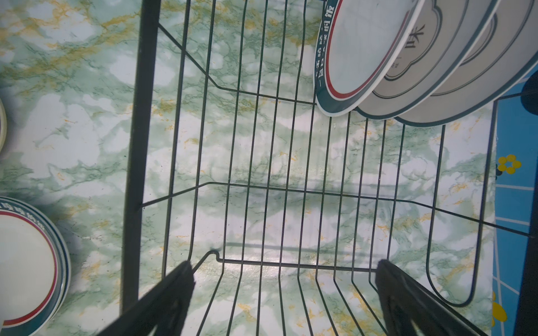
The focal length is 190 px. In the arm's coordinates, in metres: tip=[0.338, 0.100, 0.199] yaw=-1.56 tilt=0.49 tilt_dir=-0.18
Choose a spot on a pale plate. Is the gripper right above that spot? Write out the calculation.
Pale plate: pixel (451, 22)
Where the gripper would land: (267, 204)
Gap right in the image: about 0.145 m
Gap up in the image: about 0.161 m
Image right, in the arm's axes = (cos(yaw), sin(yaw)) = (cos(-1.56), sin(-1.56)) = (0.011, -1.000)
Image up, in the arm's axes = (-sin(yaw), cos(yaw)) = (1.000, 0.011)
Move = gap right * image right + gap up * image up = 0.145 * (0.011, -1.000) + 0.161 * (1.000, 0.011) = (0.163, -0.143) m
Target = tip + move = (0.338, 0.100) + (0.163, -0.143) = (0.501, -0.043) m
Distance to move = sqrt(0.163^2 + (-0.143)^2) = 0.217 m
Lined up (within 0.02 m)? 0.217 >= 0.02, so no
